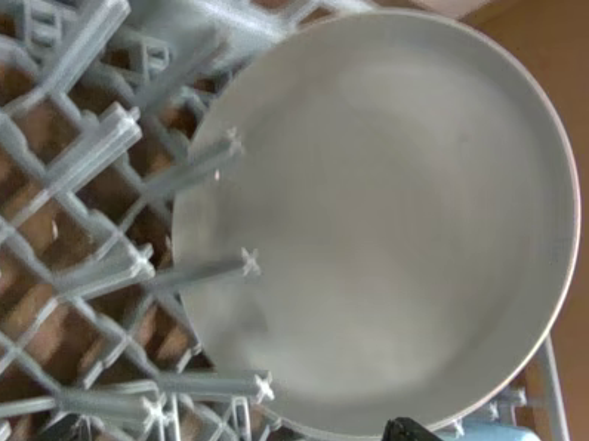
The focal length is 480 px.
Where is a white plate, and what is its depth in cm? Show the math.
Pixel: (397, 197)
Edges: (216, 100), (537, 343)
Size in pixels = sqrt((537 - 216)^2 + (343 - 100)^2) = 403 px
Real size: about 18.9 cm
Distance = focal length * real size / size in pixels = 480 * 18.9 / 403 = 22.5 cm
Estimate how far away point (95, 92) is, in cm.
27.4
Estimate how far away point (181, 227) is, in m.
0.268
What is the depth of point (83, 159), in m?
0.217
